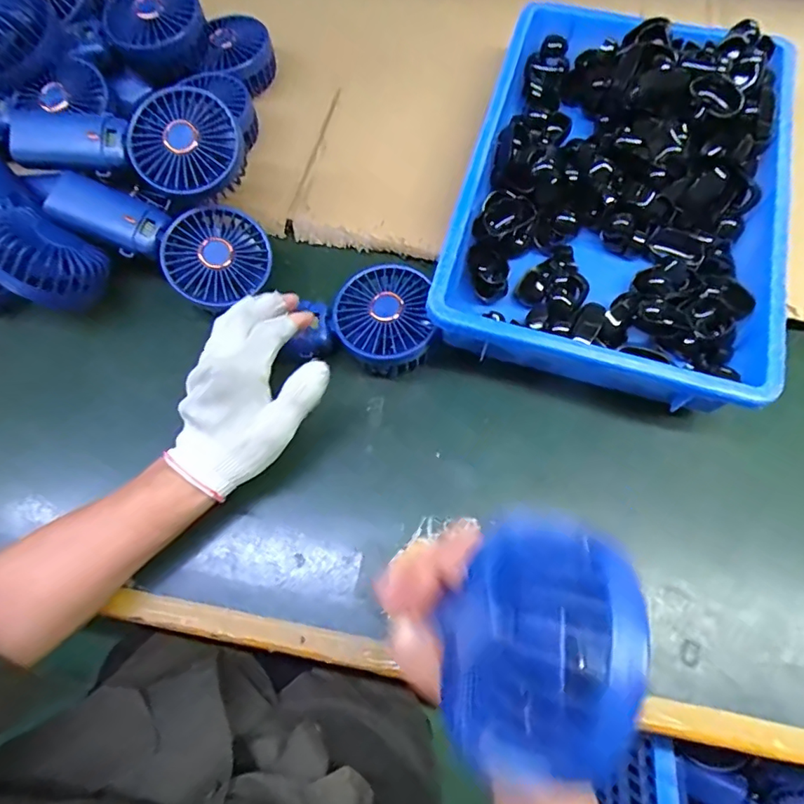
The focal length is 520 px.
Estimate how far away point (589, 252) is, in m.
0.397
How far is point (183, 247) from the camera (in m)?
0.421
